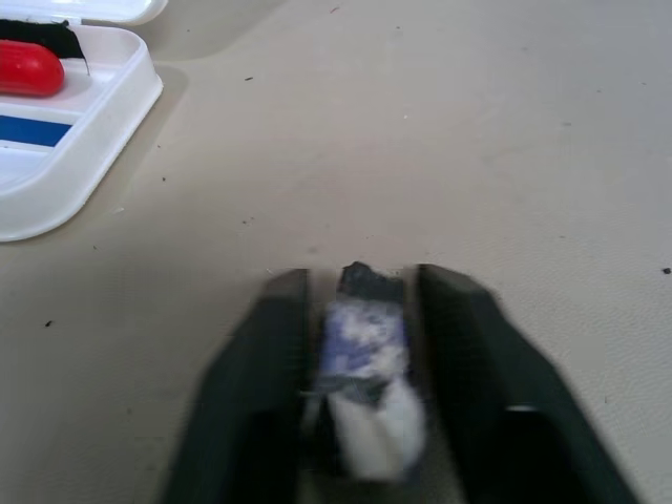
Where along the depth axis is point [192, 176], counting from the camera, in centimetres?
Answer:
13.5 centimetres.
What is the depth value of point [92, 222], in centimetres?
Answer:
12.4 centimetres.
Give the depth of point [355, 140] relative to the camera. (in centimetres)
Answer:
14.7 centimetres.
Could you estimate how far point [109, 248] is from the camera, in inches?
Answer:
4.7 inches.
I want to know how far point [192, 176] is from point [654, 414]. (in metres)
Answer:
0.138 metres.
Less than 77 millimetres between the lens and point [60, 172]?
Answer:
No.
